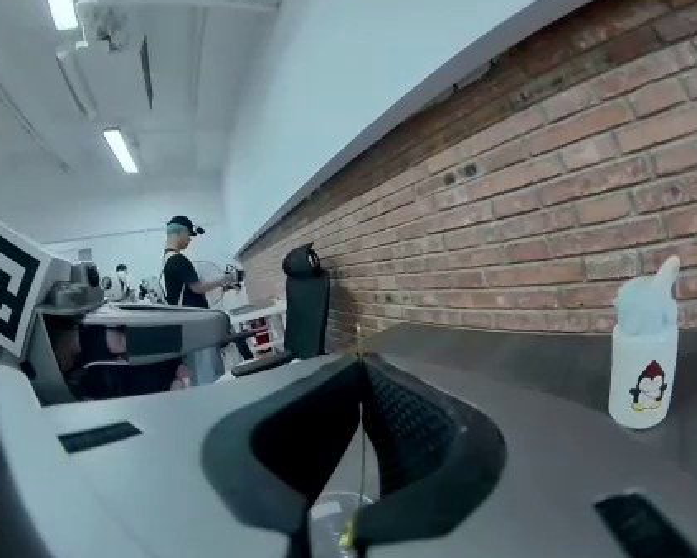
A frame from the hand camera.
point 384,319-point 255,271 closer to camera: point 384,319
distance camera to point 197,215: 4.0 m
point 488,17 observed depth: 0.3 m
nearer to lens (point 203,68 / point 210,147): point 203,68
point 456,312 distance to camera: 0.7 m
